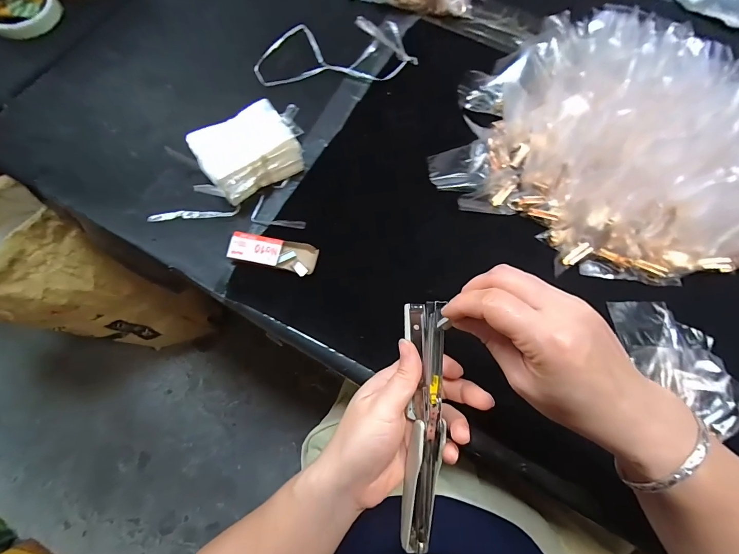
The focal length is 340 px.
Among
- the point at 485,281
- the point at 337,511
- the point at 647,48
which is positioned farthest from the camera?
the point at 647,48

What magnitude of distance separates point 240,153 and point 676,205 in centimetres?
45.0

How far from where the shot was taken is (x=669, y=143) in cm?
32.8

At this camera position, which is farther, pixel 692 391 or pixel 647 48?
pixel 647 48

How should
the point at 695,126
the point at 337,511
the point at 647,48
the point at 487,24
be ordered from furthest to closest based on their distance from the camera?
the point at 487,24, the point at 647,48, the point at 695,126, the point at 337,511

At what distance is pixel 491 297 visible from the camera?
7.89 inches

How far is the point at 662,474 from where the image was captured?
18.8 centimetres

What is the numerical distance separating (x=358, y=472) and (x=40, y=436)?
1.16 metres

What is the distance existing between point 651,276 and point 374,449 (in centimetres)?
34.2

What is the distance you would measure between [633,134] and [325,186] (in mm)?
319

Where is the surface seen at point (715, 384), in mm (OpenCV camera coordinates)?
(311, 97, 304)

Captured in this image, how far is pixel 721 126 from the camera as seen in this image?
350 mm

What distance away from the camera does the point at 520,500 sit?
1.280ft

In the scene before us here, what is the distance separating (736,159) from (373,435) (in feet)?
1.49

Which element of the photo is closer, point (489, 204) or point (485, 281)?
point (485, 281)

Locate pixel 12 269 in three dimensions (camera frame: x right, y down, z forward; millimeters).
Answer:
(-598, -13, 565)

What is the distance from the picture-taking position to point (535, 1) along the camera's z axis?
0.50 metres

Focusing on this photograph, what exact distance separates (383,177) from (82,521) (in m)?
1.19

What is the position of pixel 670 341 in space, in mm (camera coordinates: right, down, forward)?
(293, 62, 328)

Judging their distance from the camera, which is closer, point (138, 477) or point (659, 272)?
point (659, 272)

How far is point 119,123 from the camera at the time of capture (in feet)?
1.31

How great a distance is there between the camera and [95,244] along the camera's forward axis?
582mm

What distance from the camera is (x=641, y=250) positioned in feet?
1.19
